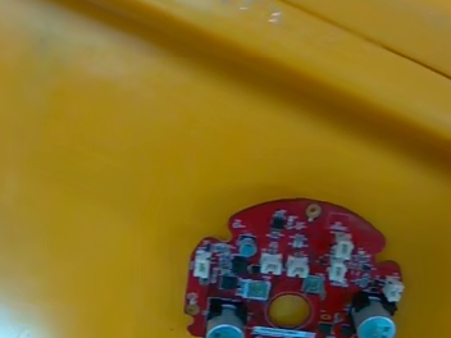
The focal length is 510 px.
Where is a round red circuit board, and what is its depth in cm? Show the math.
Position in the image: (294, 284)
Endpoints: (190, 259), (395, 314)
Apparent span = √((395 − 190)² + (314 − 259)²) = 212 px
Actual span ≈ 8.9 cm
Depth = focal length × actual span ÷ apparent span = 510 × 8.9 ÷ 212 = 21.4 cm
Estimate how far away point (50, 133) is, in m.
0.198
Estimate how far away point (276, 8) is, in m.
0.140
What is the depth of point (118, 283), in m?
0.219
